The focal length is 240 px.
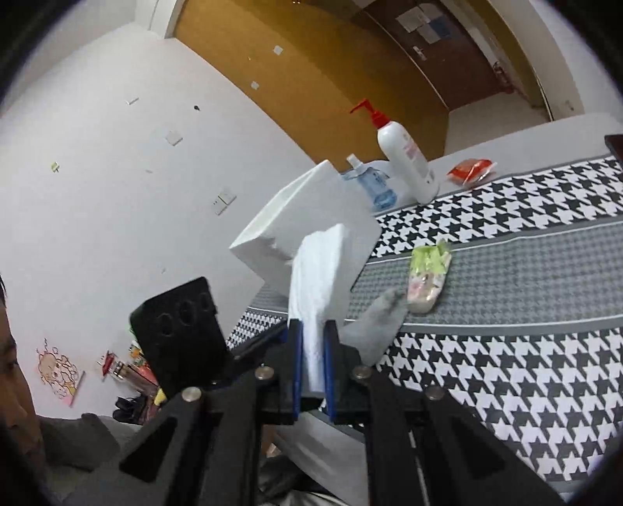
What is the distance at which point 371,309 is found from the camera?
30.2 centimetres

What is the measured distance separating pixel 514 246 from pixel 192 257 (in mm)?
1312

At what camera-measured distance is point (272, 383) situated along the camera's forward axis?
2.90 inches

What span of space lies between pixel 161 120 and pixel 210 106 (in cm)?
36.0

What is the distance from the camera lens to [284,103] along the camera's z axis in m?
1.37

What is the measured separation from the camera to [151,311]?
14.4 centimetres

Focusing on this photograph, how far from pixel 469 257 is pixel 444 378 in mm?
143

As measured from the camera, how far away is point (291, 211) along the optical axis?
0.31 meters

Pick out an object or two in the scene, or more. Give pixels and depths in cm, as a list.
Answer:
- grey sock [376,327]: 27.3 cm
- white foam box [312,218]: 32.8 cm
- green tissue packet [428,276]: 22.6 cm
- white pump bottle [407,160]: 32.3 cm
- houndstooth cloth [506,350]: 13.9 cm

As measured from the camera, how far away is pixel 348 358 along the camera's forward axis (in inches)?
3.43

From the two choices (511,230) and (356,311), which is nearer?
(511,230)

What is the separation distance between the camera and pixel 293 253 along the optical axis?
31.0 centimetres

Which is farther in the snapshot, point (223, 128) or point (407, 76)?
point (407, 76)

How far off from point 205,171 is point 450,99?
3.49 m

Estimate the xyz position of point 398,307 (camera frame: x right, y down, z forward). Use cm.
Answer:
(10.3, 5.0, 26.8)

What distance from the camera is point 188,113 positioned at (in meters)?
1.17

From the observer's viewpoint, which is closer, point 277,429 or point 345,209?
point 277,429

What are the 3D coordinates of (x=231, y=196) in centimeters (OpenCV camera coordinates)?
(-47.7, -40.7, 132.9)
